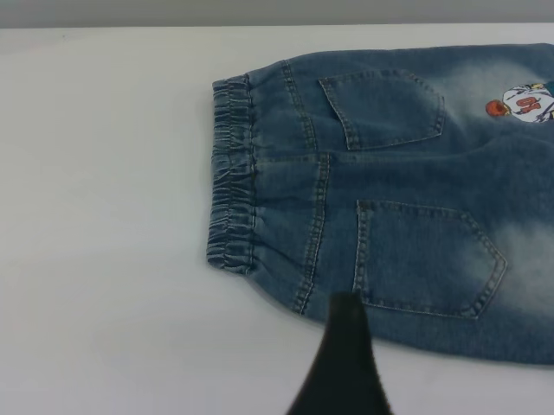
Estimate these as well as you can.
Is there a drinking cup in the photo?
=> No, there isn't
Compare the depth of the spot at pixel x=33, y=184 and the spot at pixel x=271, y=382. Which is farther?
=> Farther: the spot at pixel x=33, y=184
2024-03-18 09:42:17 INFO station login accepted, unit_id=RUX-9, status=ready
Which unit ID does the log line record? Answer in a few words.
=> RUX-9
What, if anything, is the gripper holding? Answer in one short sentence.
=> The gripper does not appear to be holding anything.
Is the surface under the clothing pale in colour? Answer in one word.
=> Yes
